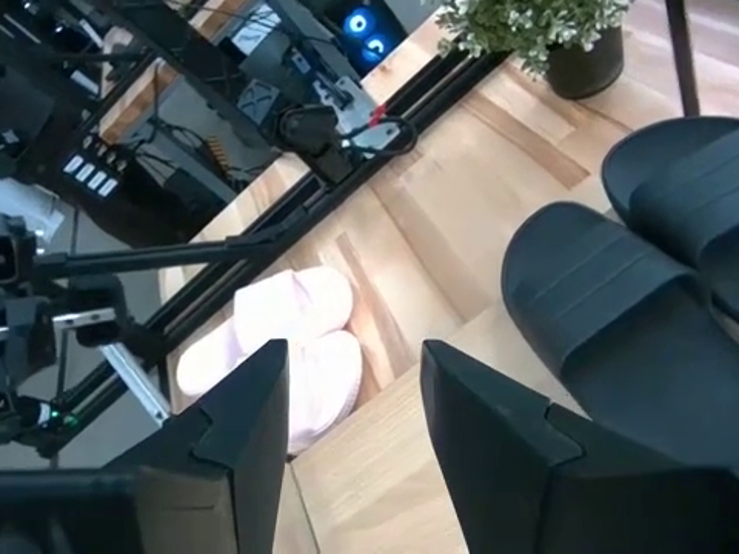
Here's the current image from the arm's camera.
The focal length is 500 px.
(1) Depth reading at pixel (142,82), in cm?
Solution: 141.8 cm
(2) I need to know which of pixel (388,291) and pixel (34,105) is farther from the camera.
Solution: Pixel (34,105)
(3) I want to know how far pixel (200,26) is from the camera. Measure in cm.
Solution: 134.9 cm
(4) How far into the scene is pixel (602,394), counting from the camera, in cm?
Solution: 30.1 cm
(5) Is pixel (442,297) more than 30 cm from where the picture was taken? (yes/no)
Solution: Yes
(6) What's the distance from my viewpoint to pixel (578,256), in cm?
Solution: 32.2 cm
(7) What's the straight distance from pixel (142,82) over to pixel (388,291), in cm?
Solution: 127.8 cm
